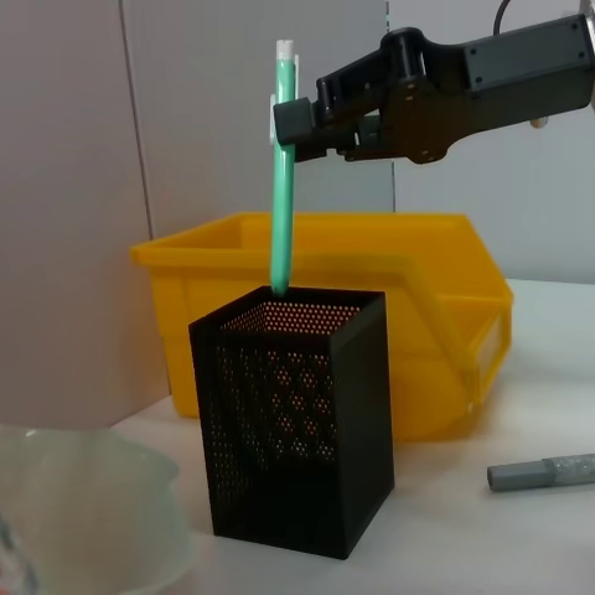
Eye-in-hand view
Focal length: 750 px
toward the pen holder at pixel (293, 366), the camera-relative depth direction for the yellow trash can at pixel (441, 282): closer
In this photo, the way the yellow trash can at pixel (441, 282) must go, left or right, to reach the pen holder at pixel (293, 366) is left.
